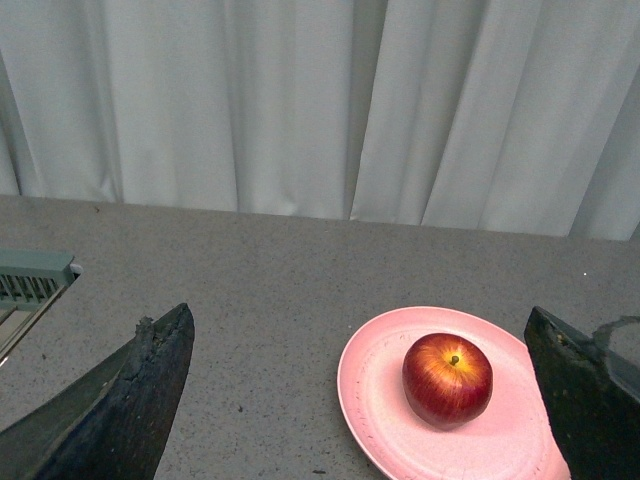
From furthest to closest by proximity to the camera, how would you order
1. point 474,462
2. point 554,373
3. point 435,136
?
point 435,136, point 474,462, point 554,373

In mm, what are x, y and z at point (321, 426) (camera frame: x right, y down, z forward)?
(2, 171, 377)

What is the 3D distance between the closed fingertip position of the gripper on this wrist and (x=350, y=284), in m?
0.465

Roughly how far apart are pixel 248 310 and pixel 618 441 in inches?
18.18

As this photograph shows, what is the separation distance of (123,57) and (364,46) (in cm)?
35.4

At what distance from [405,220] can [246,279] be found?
1.024ft

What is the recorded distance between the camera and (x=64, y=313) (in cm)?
48.7

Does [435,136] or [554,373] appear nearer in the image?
[554,373]

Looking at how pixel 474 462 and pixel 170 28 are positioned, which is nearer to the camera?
pixel 474 462

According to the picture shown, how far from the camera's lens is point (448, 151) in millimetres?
622

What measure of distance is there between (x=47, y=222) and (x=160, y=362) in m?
0.709

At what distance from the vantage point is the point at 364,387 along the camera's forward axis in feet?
1.345

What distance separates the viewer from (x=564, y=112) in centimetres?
59.7

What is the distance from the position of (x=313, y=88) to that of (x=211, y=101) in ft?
0.520

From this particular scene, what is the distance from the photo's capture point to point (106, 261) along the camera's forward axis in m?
0.576

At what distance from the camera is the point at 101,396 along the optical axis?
2.64 inches

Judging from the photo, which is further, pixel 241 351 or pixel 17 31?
pixel 17 31

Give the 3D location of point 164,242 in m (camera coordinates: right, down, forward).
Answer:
(-0.243, -0.006, 0.625)

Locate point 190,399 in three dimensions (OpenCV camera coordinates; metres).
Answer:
(-0.128, 0.152, 0.394)

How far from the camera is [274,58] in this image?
577 millimetres

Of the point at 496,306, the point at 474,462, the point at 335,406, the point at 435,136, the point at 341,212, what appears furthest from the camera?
the point at 341,212

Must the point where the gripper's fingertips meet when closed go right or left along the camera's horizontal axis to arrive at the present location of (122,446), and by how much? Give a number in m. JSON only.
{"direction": "left", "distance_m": 0.045}

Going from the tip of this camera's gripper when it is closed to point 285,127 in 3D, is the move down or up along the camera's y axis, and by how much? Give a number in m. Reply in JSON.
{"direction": "up", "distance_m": 0.207}

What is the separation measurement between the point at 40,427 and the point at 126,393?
0.013m

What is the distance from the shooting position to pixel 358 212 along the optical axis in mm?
706

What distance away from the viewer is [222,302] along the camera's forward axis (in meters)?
0.518

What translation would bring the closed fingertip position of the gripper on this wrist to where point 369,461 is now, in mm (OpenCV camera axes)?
(34, 172, 249)
